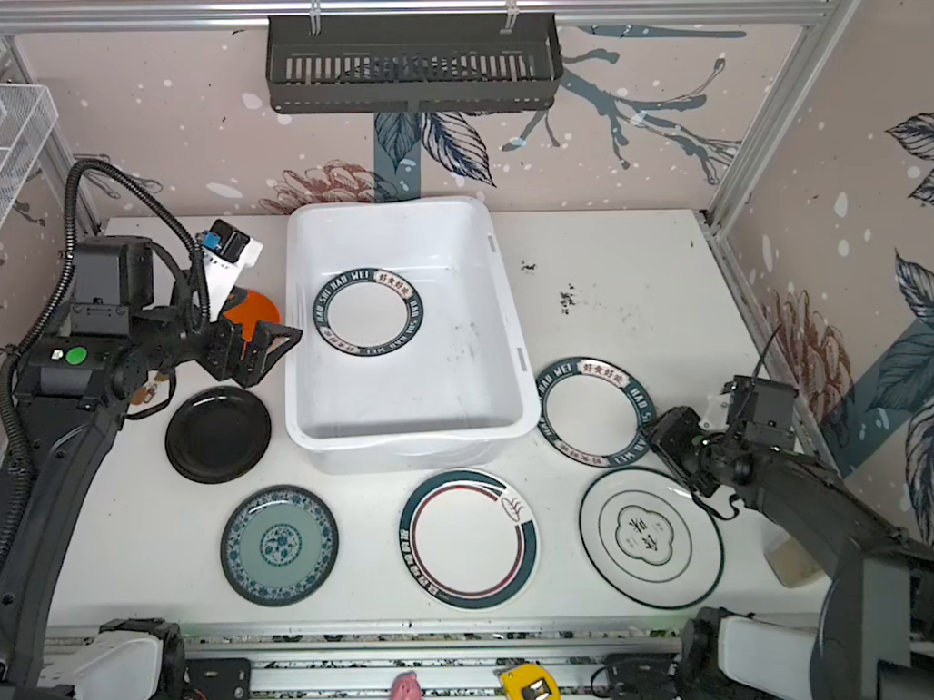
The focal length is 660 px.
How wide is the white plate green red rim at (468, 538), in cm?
18.6
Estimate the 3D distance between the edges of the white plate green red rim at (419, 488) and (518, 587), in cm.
16.9
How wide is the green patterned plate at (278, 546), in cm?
14.6
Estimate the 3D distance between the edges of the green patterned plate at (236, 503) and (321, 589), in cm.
15.6
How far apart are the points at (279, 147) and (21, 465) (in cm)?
78.9
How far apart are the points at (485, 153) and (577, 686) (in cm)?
81.5
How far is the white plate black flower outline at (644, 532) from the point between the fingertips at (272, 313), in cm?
56.6
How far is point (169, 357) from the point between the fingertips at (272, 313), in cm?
15.0
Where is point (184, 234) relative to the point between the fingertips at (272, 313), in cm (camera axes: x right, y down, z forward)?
-6.4, -8.1, -11.8
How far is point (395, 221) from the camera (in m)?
1.057
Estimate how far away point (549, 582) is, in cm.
82.8
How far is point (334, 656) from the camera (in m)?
0.784
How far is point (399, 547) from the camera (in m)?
0.842
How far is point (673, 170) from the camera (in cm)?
120.1
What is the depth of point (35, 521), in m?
0.435
